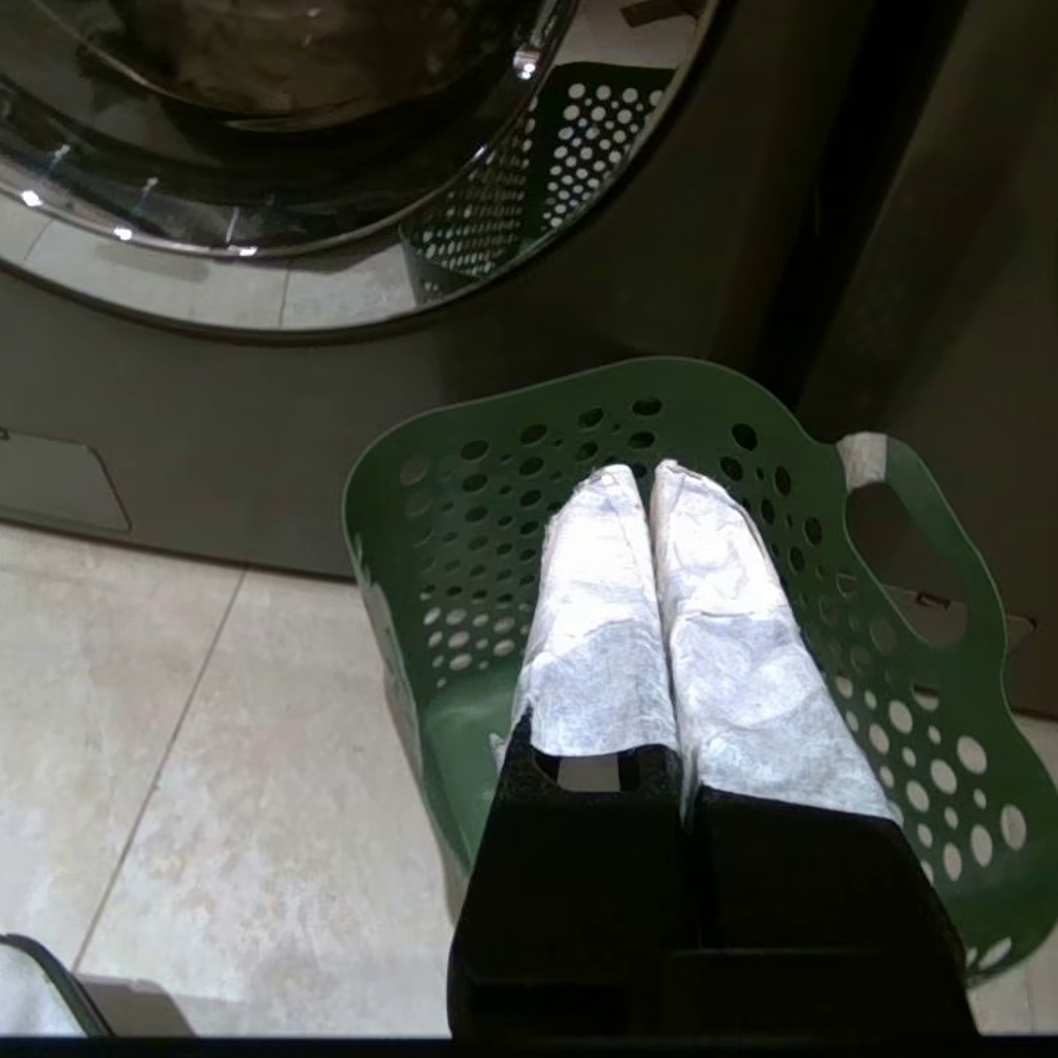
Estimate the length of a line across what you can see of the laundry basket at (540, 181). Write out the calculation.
Actual span ≈ 5.4 cm
Opposite edges: (499, 141), (575, 215)
Span in the image = √((575 - 499)² + (215 - 141)²) = 106 px
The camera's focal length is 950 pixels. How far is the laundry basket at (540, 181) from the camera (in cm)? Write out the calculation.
Depth = focal length · actual span / span in the image = 950 · 5.4 / 106 = 48.4 cm
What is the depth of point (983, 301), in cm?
50.0
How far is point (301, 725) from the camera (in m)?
0.768
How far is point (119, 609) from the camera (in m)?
0.813
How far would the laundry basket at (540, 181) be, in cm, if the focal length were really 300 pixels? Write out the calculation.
Depth = focal length · actual span / span in the image = 300 · 5.4 / 106 = 15.3 cm
